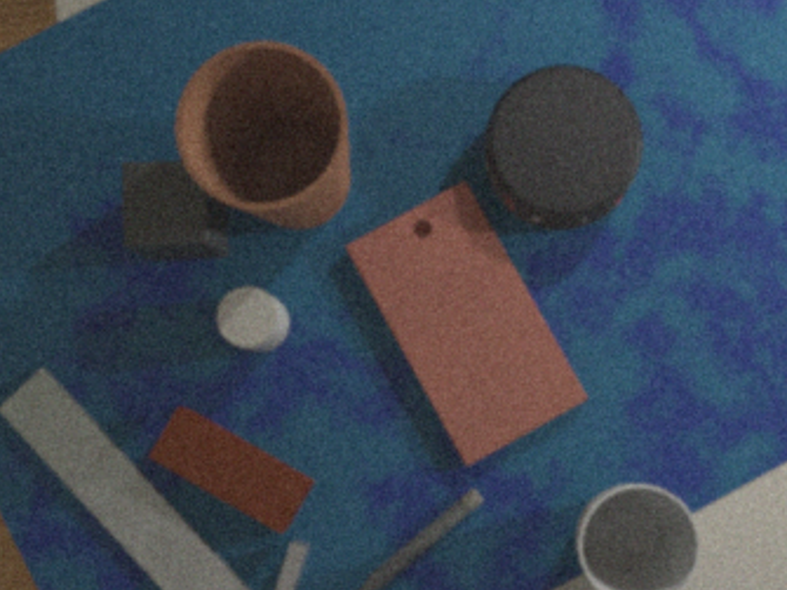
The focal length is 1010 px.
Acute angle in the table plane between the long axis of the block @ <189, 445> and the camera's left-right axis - 30 degrees
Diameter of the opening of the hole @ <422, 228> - 0.011 m
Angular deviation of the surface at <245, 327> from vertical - 90 degrees
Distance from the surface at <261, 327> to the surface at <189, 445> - 0.076 m
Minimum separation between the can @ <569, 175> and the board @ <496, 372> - 0.012 m
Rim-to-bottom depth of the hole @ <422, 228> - 0.006 m
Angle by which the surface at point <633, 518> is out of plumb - 90 degrees
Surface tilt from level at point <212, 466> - 0 degrees
